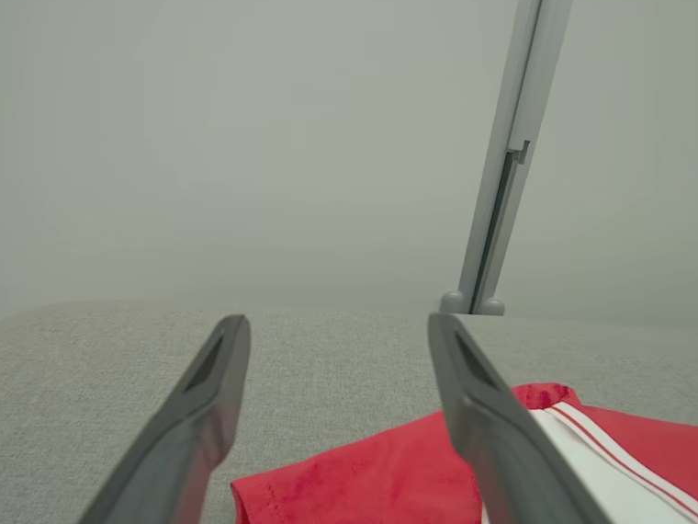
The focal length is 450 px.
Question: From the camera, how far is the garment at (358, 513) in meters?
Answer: 0.222m

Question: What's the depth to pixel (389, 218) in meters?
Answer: 0.748m

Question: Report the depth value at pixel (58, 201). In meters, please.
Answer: 0.733m

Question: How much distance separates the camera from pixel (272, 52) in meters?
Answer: 0.650m

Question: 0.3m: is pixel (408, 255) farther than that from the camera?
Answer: yes

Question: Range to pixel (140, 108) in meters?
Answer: 0.677m

